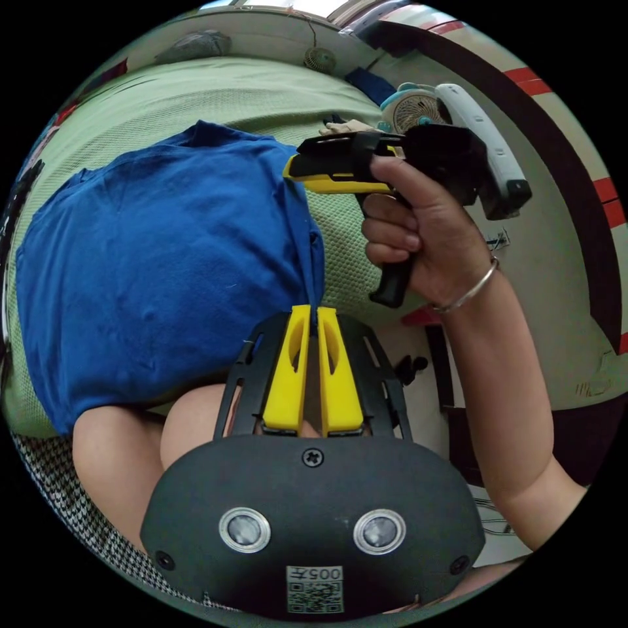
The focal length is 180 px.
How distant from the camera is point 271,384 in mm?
78

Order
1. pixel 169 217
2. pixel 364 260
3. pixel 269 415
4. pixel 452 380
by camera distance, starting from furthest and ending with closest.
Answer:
pixel 452 380 → pixel 364 260 → pixel 169 217 → pixel 269 415

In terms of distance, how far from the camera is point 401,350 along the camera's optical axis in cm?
109.5

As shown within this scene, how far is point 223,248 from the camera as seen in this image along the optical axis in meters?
0.169

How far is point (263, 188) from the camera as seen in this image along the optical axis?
20.3 cm

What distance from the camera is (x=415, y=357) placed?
1160 mm

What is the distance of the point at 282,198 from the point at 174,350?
0.713 feet

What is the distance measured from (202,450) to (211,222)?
8.31 inches

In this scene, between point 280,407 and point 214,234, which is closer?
point 280,407

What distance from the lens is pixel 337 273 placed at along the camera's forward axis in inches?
9.54

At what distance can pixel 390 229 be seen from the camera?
0.128 m

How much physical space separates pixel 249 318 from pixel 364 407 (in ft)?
0.478

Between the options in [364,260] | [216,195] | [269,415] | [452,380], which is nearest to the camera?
[269,415]

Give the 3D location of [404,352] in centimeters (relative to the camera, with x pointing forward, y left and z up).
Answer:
(110.8, -56.9, -22.0)

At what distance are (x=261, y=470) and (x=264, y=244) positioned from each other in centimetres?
19.6

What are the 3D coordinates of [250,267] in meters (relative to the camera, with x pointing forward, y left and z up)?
(0.180, 0.069, 0.052)

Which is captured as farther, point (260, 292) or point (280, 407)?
point (260, 292)

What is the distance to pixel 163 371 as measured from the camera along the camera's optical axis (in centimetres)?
14.6

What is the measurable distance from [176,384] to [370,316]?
28.5 centimetres

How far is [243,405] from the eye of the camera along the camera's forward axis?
0.066 m

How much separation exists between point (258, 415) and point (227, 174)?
0.904ft

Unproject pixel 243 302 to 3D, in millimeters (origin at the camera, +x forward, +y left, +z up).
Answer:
(176, 73, 16)

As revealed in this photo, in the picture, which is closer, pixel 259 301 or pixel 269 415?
pixel 269 415
